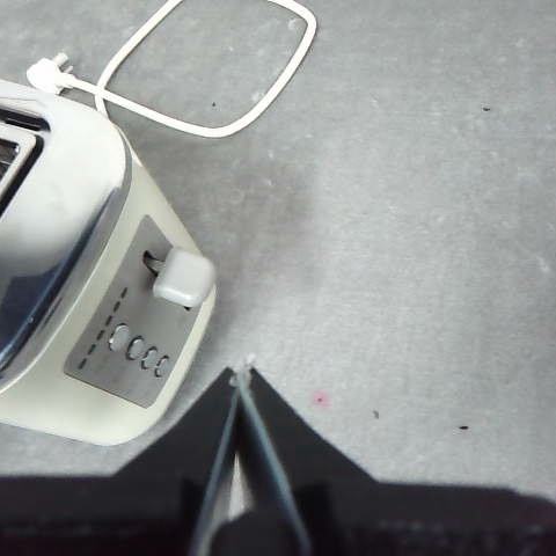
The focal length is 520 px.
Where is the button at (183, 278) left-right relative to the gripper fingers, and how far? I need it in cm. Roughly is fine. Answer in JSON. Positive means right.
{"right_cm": -3}
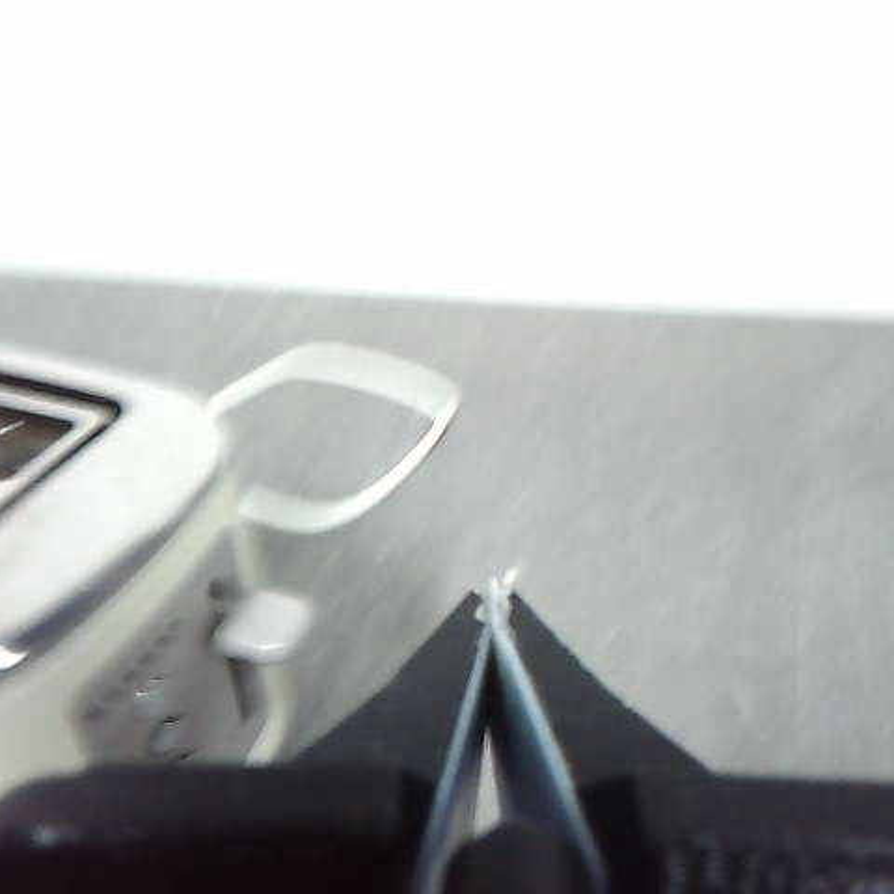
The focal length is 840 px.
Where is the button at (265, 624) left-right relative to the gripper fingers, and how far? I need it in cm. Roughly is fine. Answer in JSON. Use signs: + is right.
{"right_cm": -8}
